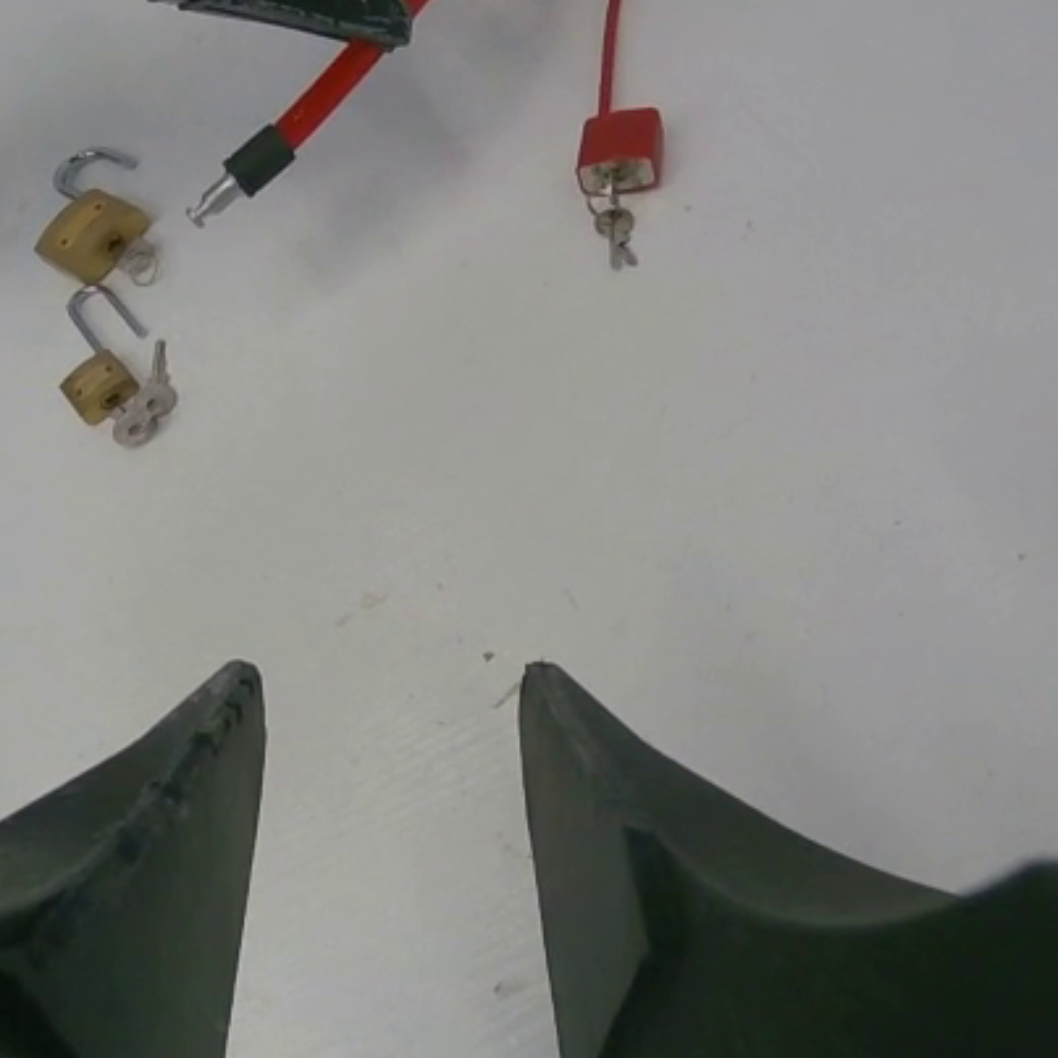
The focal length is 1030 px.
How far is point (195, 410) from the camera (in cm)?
46.5
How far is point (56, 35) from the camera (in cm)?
62.7
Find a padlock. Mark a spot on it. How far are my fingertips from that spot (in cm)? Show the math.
Where the fingertips would meet: at (392, 684), depth ≈ 14.9 cm
Padlock: at (98, 229), depth ≈ 51.2 cm
Ahead = object depth − fingertip depth = 51.2 − 14.9 = 36.3 cm
Right of the fingertips ≈ -15.2 cm
Down from the fingertips ≈ -18.6 cm
Straight-line distance = √(ahead² + right² + down²) = √(36.3² + (-15.2)² + (-18.6)²) = 43.5 cm
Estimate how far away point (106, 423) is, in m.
0.477
